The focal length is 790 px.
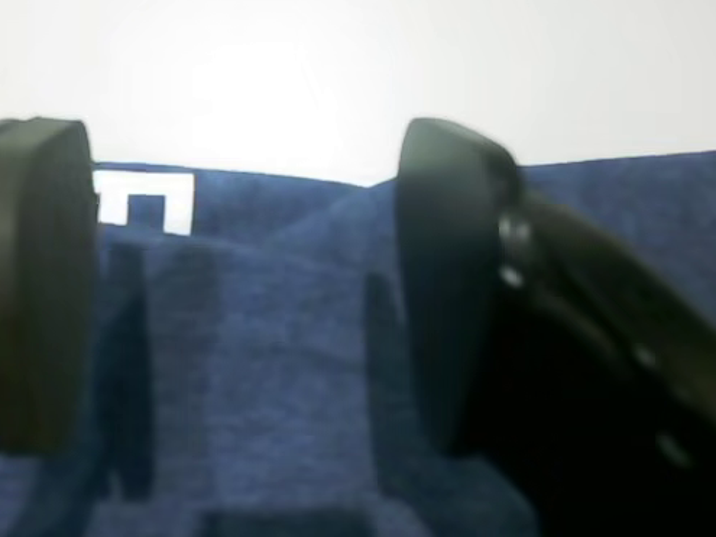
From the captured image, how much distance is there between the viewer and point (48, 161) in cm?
8.9

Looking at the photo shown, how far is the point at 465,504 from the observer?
0.162 metres

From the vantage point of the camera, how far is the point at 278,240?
0.169 m

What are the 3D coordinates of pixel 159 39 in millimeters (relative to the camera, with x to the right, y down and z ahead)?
(-50, -58, 193)

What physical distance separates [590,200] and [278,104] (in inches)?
3.01

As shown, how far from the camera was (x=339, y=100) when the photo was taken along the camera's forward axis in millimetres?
195

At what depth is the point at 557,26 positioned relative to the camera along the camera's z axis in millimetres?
202

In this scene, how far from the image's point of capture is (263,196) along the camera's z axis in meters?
0.176

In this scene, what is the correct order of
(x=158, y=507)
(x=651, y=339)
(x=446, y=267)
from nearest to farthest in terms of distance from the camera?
(x=651, y=339)
(x=446, y=267)
(x=158, y=507)

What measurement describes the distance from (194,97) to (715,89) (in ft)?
0.426

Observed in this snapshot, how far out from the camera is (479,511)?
0.161 m

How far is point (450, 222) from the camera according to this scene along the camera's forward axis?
9.7 centimetres

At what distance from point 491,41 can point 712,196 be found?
64 mm

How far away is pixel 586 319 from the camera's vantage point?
0.247 ft

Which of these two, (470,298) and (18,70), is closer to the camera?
(470,298)

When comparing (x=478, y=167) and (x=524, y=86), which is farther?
(x=524, y=86)

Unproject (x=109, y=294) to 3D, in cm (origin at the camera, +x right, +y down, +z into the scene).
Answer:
(-5.2, 0.5, 16.1)

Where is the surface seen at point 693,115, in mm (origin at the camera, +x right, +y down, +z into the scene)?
(82, -38, 203)

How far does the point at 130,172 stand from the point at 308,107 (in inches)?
1.86

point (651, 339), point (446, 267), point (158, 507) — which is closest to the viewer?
point (651, 339)

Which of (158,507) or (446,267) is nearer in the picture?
(446,267)

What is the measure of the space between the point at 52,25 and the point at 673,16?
15.7 centimetres
